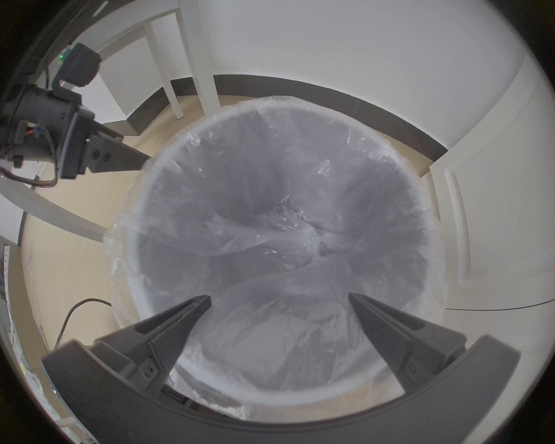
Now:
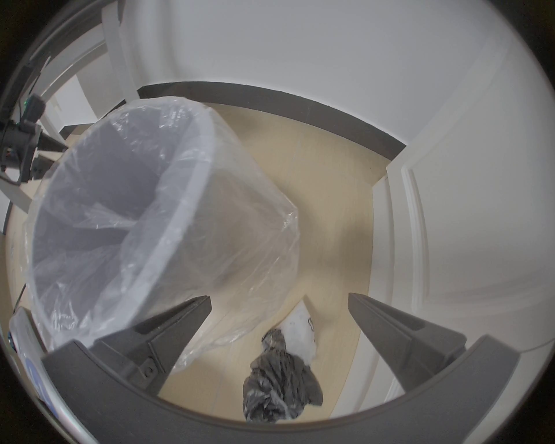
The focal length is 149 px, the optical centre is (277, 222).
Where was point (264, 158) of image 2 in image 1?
hidden
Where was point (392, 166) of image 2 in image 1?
[435, 166]
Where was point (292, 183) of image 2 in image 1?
hidden
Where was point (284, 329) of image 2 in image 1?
hidden
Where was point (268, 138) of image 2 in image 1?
hidden
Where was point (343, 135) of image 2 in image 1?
[385, 132]
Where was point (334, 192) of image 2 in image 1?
hidden
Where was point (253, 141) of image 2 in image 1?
hidden
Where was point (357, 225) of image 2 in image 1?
hidden
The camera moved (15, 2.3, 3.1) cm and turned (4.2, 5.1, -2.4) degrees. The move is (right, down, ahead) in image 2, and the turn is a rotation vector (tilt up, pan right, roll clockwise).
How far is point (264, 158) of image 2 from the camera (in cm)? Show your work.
In image 1: hidden, so can't triangulate
Depth: about 39.8 cm
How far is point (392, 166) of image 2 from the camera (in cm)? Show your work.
In image 1: (435, 166)
Lens distortion: too large to triangulate
Depth: about 31.0 cm
